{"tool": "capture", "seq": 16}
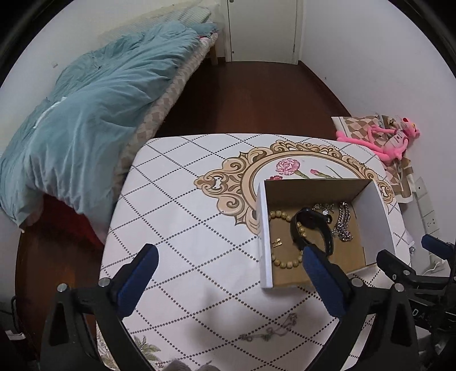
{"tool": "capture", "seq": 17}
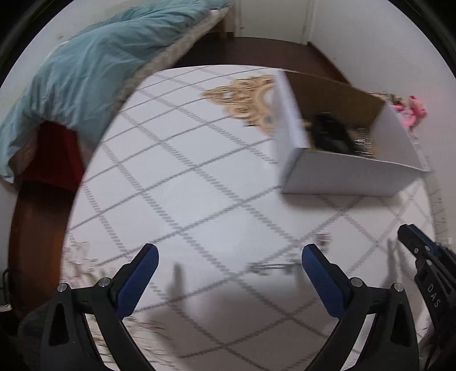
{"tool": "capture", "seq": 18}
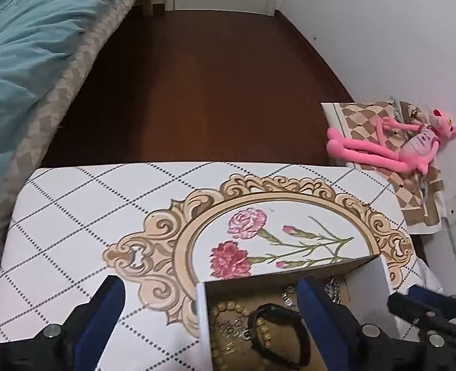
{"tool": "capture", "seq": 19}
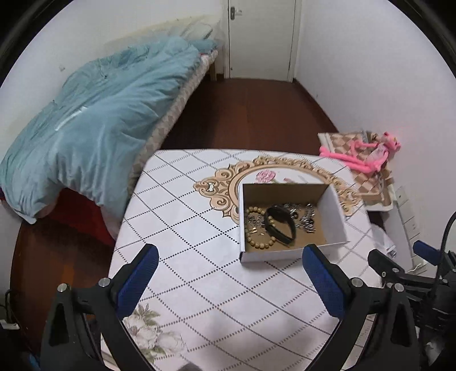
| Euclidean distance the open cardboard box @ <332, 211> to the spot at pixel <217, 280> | 239 mm. |
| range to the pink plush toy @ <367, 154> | 729 mm. |
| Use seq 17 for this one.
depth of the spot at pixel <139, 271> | 81 mm. |
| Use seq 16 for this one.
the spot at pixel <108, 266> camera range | 217 mm. |
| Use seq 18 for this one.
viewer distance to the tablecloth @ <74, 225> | 257 mm. |
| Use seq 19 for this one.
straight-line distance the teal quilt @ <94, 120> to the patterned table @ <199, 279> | 430 mm. |
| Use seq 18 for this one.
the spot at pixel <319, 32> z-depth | 1336 mm. |
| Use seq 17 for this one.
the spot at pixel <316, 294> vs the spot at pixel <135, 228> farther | The spot at pixel <135, 228>. |
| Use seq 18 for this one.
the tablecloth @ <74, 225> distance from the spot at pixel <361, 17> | 1380 mm. |
